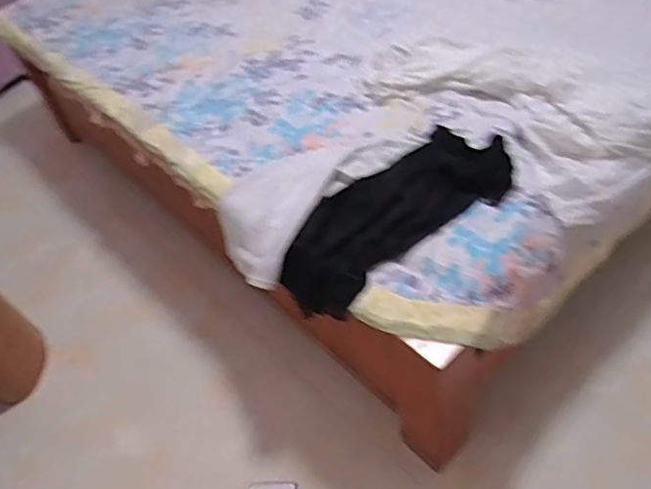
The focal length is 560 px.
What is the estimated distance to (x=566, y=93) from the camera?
126.4 centimetres

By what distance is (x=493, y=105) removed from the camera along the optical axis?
1.34m

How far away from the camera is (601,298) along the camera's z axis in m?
1.44

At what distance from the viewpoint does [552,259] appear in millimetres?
1100

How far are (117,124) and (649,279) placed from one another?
1502 millimetres

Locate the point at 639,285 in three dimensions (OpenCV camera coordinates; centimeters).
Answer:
(86.6, 11.3, 147.6)

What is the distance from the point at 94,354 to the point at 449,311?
112.2 centimetres

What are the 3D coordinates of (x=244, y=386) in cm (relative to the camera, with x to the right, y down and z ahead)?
(-20.7, 37.1, 148.4)

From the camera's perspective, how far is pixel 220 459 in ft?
4.84

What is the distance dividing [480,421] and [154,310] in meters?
0.98

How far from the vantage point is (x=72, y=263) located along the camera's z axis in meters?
1.96

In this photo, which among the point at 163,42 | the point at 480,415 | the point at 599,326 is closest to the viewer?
the point at 480,415

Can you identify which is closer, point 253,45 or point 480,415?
point 480,415

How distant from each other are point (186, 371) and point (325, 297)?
2.246 ft

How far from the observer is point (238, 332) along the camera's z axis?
162.6 centimetres

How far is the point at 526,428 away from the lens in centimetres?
127.3

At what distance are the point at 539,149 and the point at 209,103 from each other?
861 millimetres

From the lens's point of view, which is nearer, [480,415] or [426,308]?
[426,308]

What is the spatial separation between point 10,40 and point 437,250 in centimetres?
161.2

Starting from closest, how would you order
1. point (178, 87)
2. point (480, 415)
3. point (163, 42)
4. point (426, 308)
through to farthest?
point (426, 308) < point (480, 415) < point (178, 87) < point (163, 42)

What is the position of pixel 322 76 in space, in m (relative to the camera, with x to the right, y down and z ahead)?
(-0.003, -0.457, 1.560)

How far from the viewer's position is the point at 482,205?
43.22 inches
